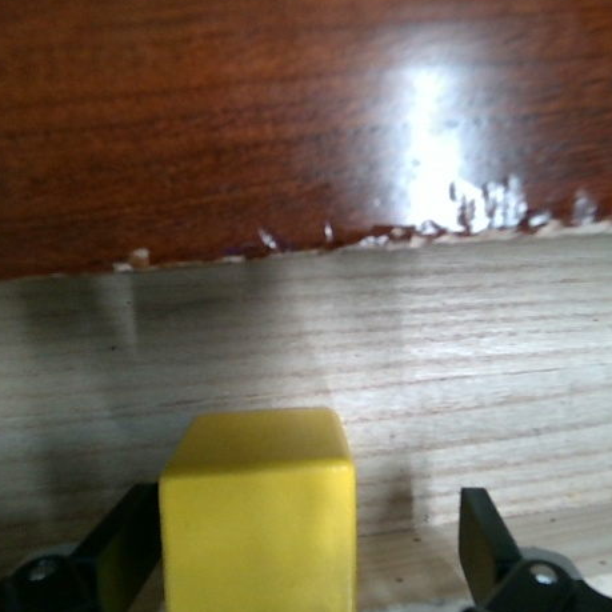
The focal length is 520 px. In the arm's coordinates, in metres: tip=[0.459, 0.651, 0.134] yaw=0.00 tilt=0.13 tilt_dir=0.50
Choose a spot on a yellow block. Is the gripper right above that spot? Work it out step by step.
Yellow block: pixel (259, 516)
Spot straight below the gripper: (316, 500)
Offset right in the picture ≈ -0.016 m
Offset up in the picture ≈ 0.010 m (measured in the arm's xy plane; from this camera angle, the point appears below the landing spot)
Picture right, in the arm's axes = (cos(yaw), sin(yaw)) = (cos(0.00), sin(0.00)) = (1.000, 0.000)
Picture up, in the arm's axes = (-sin(yaw), cos(yaw)) = (0.000, 1.000)
Move = offset right × picture right + offset up × picture up = -0.016 × (1.000, 0.000) + 0.010 × (0.000, 1.000) = (-0.016, 0.010) m
Target = tip + move = (0.459, 0.651) + (-0.016, 0.010) = (0.443, 0.661) m
Distance to move = √((-0.016)² + 0.010²) = 0.019 m
Lined up (within 0.02 m)? 0.019 < 0.02, so yes
